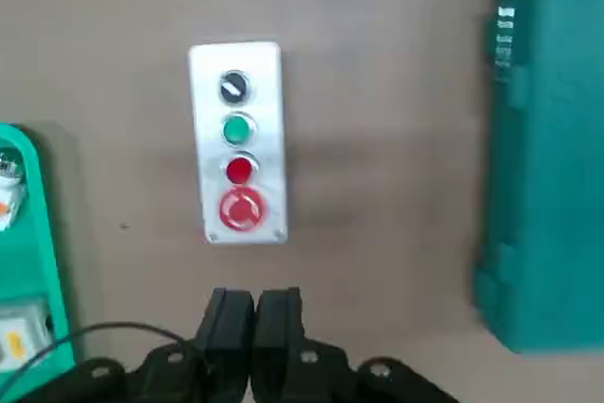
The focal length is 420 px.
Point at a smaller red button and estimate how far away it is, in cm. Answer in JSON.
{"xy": [240, 168], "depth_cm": 34.3}
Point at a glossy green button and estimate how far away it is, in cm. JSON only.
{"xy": [238, 130], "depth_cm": 33.7}
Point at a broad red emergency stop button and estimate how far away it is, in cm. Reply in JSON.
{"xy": [242, 209], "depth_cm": 34.5}
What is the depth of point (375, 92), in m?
0.402
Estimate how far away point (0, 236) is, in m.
0.443
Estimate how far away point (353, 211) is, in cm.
43.2
